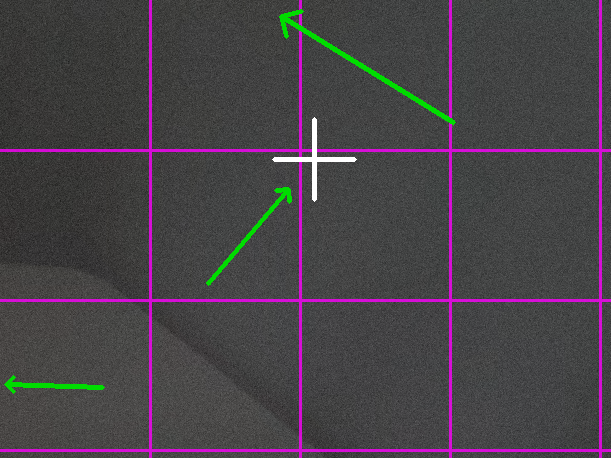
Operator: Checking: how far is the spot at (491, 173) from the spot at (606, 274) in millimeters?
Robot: 89 mm.
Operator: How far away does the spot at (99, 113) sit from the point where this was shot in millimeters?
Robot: 818 mm.
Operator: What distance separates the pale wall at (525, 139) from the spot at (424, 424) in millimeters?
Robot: 170 mm.
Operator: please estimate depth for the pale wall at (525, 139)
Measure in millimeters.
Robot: 523 mm.
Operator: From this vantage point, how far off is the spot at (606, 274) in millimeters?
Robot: 487 mm.
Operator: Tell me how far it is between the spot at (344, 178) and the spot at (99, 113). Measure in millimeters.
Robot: 280 mm.
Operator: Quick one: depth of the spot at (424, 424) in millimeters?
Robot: 566 mm.
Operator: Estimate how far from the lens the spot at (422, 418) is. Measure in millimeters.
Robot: 567 mm.
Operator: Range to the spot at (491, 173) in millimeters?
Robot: 540 mm.
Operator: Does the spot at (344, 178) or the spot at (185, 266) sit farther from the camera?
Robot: The spot at (185, 266).
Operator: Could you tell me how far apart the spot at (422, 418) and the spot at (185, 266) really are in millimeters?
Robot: 236 mm.
